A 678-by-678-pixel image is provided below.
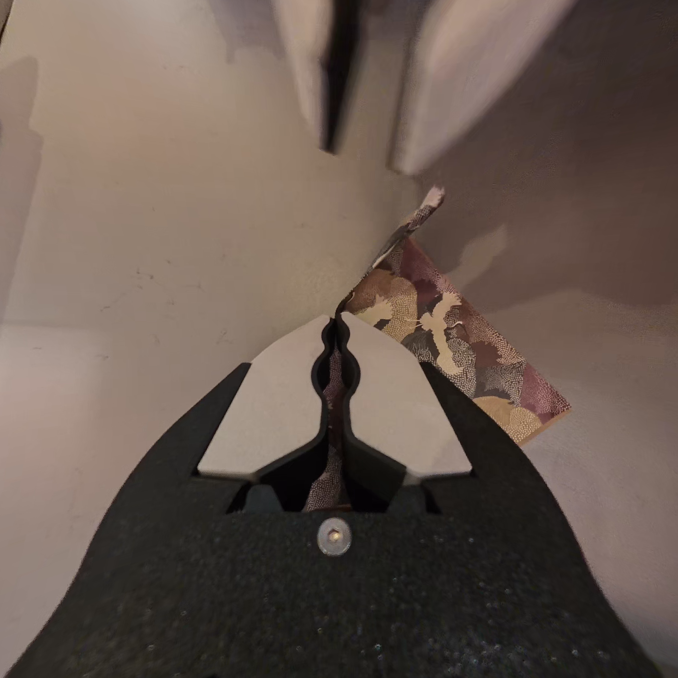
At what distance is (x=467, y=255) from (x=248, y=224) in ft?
0.396

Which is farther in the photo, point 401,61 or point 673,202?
point 401,61

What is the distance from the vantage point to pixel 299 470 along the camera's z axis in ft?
0.226

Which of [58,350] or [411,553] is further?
[58,350]

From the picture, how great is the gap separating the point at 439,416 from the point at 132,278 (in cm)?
19.5

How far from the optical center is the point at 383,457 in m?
0.066

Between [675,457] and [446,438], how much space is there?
0.114 meters

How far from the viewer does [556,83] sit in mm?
137

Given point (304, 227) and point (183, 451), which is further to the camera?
point (304, 227)

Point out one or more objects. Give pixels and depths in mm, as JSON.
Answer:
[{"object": "pale table", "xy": [147, 256], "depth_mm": 177}, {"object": "patterned paper", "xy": [458, 348], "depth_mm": 133}]

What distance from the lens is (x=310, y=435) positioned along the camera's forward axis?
7.1 cm

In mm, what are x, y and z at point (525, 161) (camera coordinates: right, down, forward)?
(89, -85, 136)

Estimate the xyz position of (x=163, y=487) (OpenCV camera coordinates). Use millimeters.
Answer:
(-37, 31, 60)

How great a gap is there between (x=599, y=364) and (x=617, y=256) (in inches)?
1.89

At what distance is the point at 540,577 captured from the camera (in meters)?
0.044

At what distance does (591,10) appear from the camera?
0.138m

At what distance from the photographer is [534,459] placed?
12.1cm

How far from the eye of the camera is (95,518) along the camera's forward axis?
162 mm
